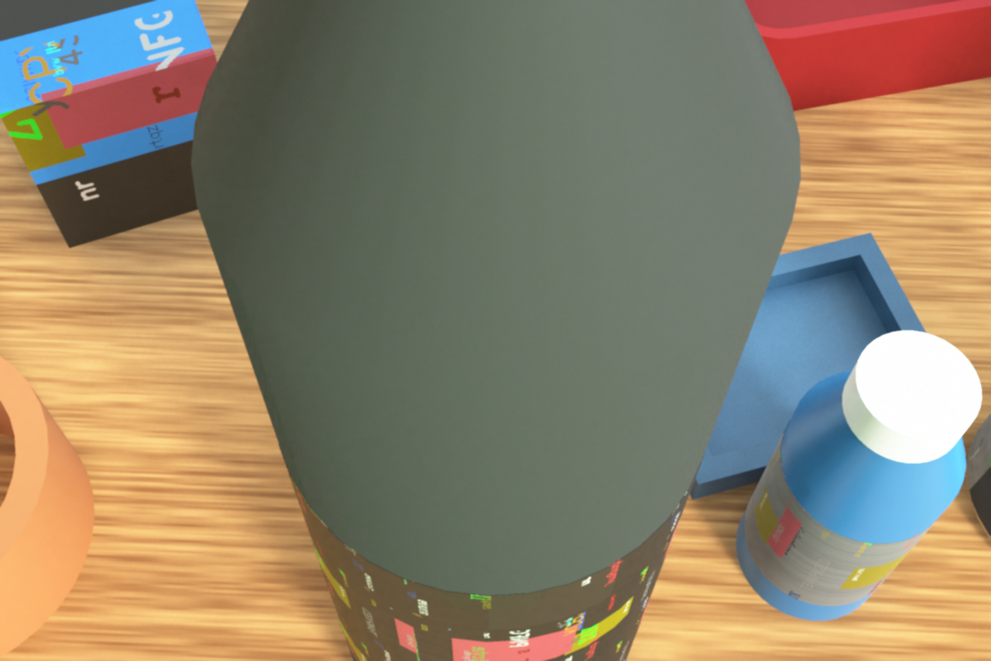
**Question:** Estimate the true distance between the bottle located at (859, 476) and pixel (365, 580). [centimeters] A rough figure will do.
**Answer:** About 14 cm apart.

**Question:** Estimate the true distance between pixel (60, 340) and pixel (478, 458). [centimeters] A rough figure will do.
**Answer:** About 30 cm apart.

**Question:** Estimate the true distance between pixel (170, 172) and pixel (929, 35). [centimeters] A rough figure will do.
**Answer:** About 29 cm apart.

